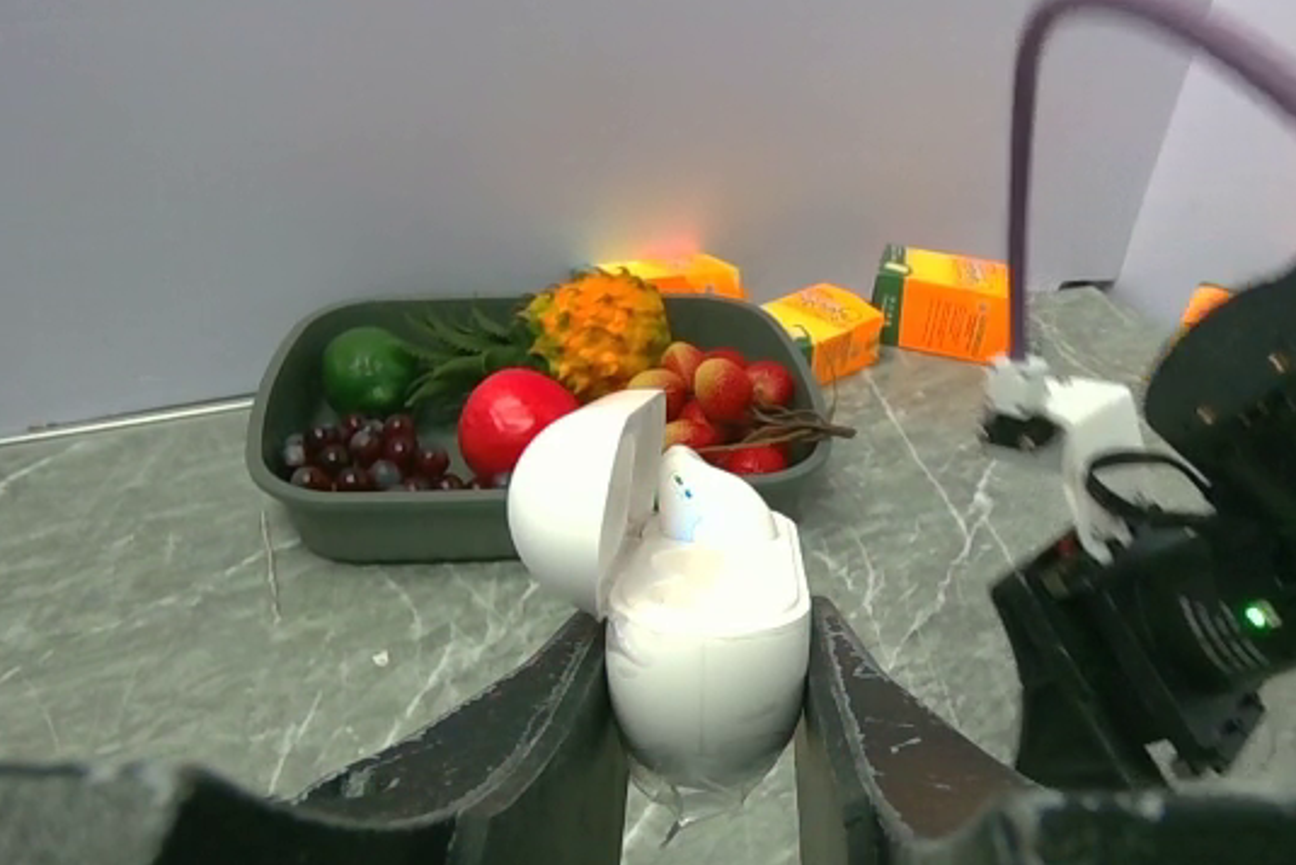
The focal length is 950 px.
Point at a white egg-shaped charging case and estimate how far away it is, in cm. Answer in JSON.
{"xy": [662, 546], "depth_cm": 12.7}
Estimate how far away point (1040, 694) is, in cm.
35.6
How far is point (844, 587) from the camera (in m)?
0.589
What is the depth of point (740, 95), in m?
0.754
